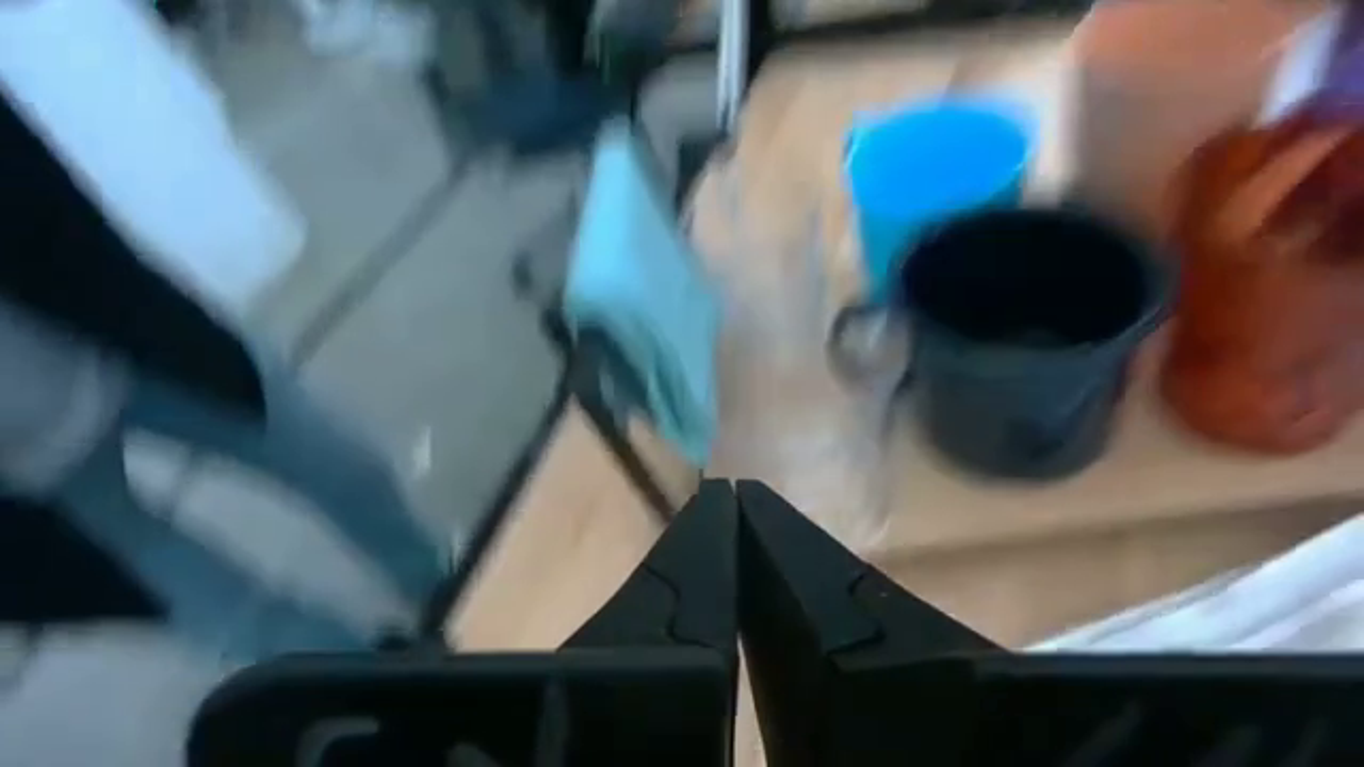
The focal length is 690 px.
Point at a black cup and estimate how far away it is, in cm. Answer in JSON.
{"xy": [1034, 288], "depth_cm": 30.0}
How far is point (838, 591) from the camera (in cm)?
6.8
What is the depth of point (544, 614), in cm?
37.9
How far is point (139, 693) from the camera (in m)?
1.33
